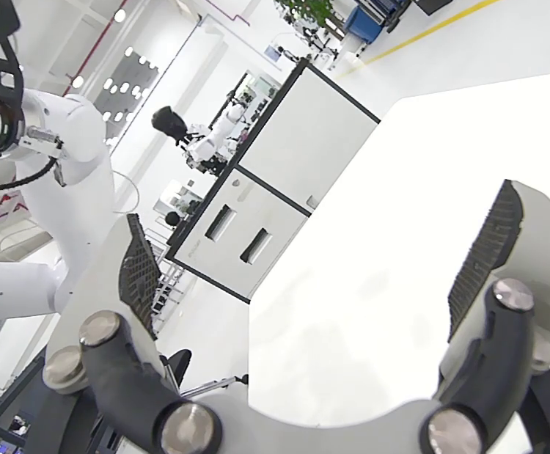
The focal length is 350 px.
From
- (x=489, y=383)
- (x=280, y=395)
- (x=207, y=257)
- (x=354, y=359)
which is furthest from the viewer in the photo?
(x=207, y=257)

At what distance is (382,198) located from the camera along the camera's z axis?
0.56 meters

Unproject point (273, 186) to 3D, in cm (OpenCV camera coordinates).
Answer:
(-0.9, -12.3, 105.5)

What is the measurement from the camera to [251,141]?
3.271 feet

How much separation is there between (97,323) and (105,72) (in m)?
6.25

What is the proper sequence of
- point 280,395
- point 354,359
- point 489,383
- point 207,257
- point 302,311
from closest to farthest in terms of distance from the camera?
point 489,383 < point 354,359 < point 280,395 < point 302,311 < point 207,257

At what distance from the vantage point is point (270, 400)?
1.692 ft

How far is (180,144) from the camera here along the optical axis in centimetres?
232.4

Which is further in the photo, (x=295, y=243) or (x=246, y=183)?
(x=246, y=183)

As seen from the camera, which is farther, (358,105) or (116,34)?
(116,34)

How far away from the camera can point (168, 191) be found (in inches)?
211.10

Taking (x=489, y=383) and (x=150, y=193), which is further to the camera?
(x=150, y=193)

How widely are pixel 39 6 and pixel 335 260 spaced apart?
5.25 m

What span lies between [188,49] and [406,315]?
18.815 feet

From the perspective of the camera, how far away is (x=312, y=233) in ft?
2.49

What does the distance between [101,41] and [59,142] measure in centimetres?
597.1

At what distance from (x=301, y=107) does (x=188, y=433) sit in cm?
98.9

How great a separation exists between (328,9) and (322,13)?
0.287ft

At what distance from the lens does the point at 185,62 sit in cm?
522.6

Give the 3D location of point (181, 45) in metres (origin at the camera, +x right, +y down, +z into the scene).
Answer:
(-1.449, -2.760, 5.302)

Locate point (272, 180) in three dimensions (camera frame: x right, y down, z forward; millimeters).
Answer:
(-13, -140, 1049)

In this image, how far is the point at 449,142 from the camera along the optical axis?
1.528ft

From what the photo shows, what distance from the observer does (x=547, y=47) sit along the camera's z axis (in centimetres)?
139.7
